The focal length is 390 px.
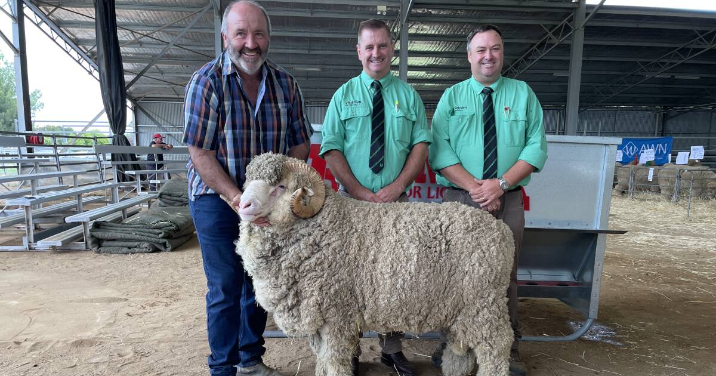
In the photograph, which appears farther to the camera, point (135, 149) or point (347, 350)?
point (135, 149)

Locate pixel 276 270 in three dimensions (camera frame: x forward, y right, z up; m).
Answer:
(2.24, -0.47, -0.48)

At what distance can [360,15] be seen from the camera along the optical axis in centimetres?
1230

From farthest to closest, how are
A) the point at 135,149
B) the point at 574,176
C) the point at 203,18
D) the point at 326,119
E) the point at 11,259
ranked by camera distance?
the point at 203,18
the point at 135,149
the point at 11,259
the point at 574,176
the point at 326,119

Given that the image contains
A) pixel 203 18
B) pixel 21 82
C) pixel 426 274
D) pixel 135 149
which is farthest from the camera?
pixel 203 18

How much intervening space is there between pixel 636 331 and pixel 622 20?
1361cm

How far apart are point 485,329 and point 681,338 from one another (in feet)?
8.45

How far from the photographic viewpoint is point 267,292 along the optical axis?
2.26 meters

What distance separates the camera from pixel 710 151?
18625 millimetres

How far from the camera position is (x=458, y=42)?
1509cm

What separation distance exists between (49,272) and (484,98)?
19.8 feet

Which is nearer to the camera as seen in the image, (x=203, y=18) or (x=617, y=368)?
(x=617, y=368)

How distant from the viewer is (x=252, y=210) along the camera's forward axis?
202 centimetres

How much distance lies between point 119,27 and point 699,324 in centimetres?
1720

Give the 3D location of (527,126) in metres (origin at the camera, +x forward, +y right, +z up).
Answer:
(2.69, 1.18, 0.43)

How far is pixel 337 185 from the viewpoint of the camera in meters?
3.38

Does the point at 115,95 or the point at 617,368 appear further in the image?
the point at 115,95

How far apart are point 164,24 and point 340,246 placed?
15.1 metres

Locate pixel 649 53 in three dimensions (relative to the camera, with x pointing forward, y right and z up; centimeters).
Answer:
(1741, 1316, 608)

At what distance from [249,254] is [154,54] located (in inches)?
710

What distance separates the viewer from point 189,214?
764cm

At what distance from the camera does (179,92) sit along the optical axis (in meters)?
23.2

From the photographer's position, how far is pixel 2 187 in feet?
45.7
